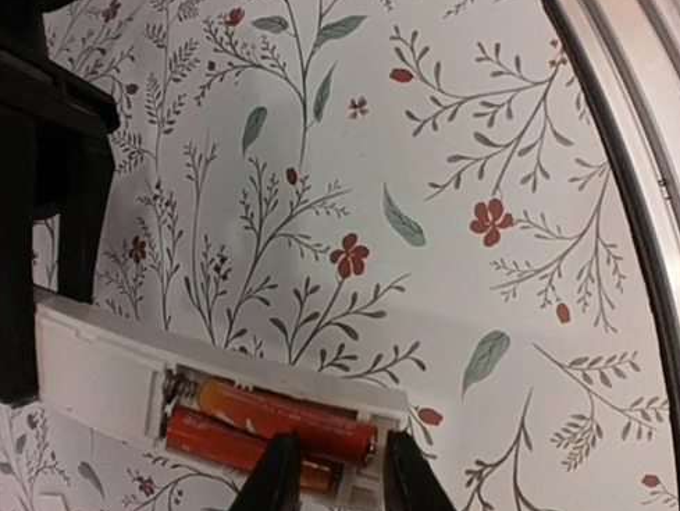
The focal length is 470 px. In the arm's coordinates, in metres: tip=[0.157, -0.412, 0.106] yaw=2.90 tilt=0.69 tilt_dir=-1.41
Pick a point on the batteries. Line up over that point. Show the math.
Batteries: pixel (269, 418)
Where the gripper would land: (348, 449)
Gap right in the image ≈ -0.019 m
Gap up in the image ≈ 0.006 m
Image right, in the arm's axes = (cos(yaw), sin(yaw)) = (cos(2.90), sin(2.90)) = (-0.971, 0.239)
Image up, in the arm's axes = (-sin(yaw), cos(yaw)) = (-0.239, -0.971)
Move = gap right * image right + gap up * image up = -0.019 * (-0.971, 0.239) + 0.006 * (-0.239, -0.971) = (0.017, -0.010) m
Goal = tip + move = (0.157, -0.412) + (0.017, -0.010) = (0.174, -0.422) m
Length of the move = sqrt(0.017^2 + (-0.010)^2) = 0.01972 m
Lined up before the move (within 0.02 m)? 0.01972 < 0.02, so yes
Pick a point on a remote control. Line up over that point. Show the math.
Remote control: pixel (109, 369)
Where the gripper would land: (348, 449)
Gap right in the image ≈ -0.060 m
Gap up in the image ≈ 0.013 m
Image right, in the arm's axes = (cos(yaw), sin(yaw)) = (cos(2.90), sin(2.90)) = (-0.971, 0.239)
Image up, in the arm's axes = (-sin(yaw), cos(yaw)) = (-0.239, -0.971)
Move = gap right * image right + gap up * image up = -0.060 * (-0.971, 0.239) + 0.013 * (-0.239, -0.971) = (0.055, -0.027) m
Goal = tip + move = (0.157, -0.412) + (0.055, -0.027) = (0.212, -0.439) m
Length of the move = sqrt(0.055^2 + (-0.027)^2) = 0.061 m
Lined up before the move (within 0.02 m)? 0.061 >= 0.02, so no
